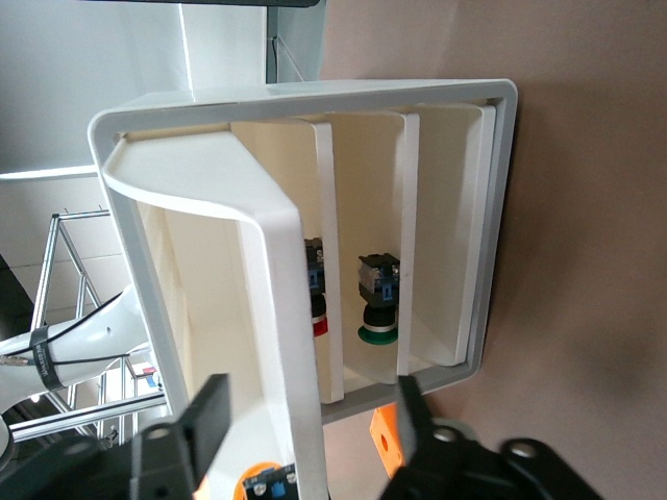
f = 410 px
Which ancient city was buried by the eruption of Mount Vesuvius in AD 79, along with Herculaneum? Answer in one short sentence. The city was Pompeii.
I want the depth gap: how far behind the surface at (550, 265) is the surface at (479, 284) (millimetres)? About 59 mm
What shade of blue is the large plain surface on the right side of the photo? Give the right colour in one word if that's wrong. Brown
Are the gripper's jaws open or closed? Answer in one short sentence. The gripper's jaws are open.
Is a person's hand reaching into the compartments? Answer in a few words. No, no hand is there.
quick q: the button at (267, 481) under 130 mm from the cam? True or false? False
